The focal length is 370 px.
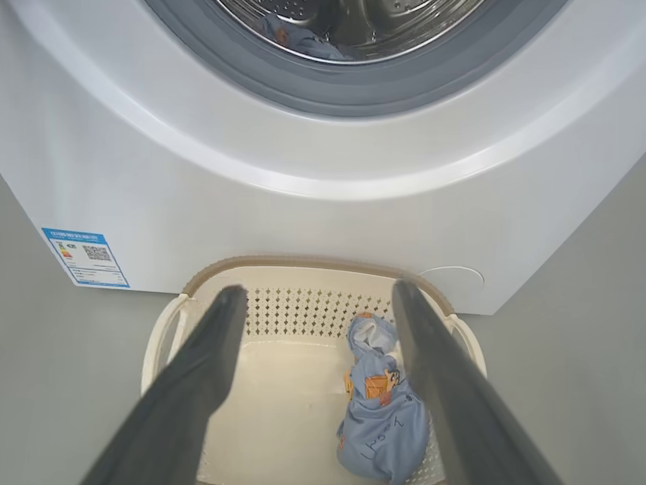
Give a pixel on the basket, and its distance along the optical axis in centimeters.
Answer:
(300, 264), 41.3 centimeters

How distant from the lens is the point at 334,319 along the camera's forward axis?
473 mm

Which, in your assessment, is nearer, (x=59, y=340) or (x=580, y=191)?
(x=580, y=191)

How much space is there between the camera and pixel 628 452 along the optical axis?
0.455 metres

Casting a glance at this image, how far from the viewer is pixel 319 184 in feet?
1.154

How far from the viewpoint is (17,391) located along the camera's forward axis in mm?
410

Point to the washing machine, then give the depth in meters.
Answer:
(331, 214), 0.370 meters

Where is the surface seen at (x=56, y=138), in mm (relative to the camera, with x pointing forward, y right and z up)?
(296, -217, 85)

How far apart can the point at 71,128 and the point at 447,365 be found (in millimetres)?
328

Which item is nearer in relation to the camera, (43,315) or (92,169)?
(92,169)

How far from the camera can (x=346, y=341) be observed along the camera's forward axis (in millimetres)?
482

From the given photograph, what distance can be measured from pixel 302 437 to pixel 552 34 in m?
0.440

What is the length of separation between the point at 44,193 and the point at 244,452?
32.7 centimetres

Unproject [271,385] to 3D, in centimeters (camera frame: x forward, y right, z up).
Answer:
(45.2, -6.1, -17.1)

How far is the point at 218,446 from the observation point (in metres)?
0.399

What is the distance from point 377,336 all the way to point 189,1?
36.3 centimetres

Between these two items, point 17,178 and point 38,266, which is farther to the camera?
point 38,266

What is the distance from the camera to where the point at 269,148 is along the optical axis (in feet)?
1.067

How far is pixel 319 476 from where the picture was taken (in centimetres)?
39.1
